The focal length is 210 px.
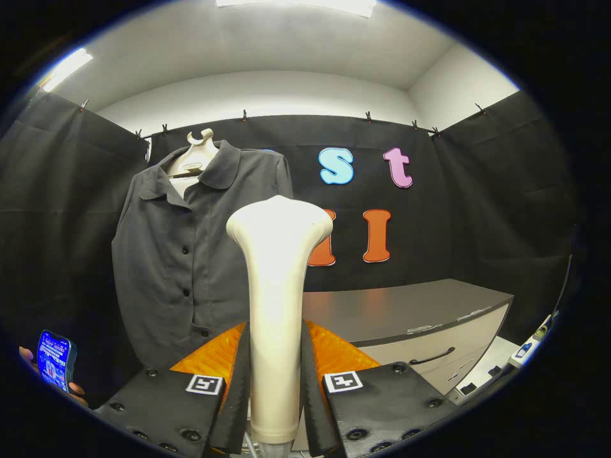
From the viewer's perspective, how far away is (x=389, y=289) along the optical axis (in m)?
0.582

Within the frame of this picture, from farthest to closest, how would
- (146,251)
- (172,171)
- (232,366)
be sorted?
(172,171) > (146,251) > (232,366)

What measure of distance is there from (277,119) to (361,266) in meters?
1.183

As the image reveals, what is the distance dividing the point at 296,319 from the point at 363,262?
1.092 meters

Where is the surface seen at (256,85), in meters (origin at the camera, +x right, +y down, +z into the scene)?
(-0.429, -1.731, 1.632)

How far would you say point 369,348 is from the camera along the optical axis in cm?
30.3

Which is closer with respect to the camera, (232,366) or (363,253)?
(232,366)

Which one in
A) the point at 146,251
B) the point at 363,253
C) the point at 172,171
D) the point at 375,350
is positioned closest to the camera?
the point at 375,350

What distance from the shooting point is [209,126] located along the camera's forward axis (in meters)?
1.166

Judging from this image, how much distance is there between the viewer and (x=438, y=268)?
3.870 ft

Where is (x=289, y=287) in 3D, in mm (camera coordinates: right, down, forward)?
(-10, 44, 130)

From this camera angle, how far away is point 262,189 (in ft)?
1.388

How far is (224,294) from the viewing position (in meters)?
0.363

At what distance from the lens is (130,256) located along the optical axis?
1.149 ft

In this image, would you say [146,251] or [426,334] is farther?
[146,251]

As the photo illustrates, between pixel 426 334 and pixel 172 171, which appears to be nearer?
pixel 426 334

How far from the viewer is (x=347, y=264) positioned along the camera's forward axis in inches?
44.83

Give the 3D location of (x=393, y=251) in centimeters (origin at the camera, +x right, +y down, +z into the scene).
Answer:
(52.8, 14.8, 116.8)

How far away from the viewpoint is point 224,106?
5.069 ft

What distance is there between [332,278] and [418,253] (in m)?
0.589

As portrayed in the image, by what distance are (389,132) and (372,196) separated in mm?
616

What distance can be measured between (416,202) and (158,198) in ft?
4.391

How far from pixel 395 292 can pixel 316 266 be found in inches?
23.71
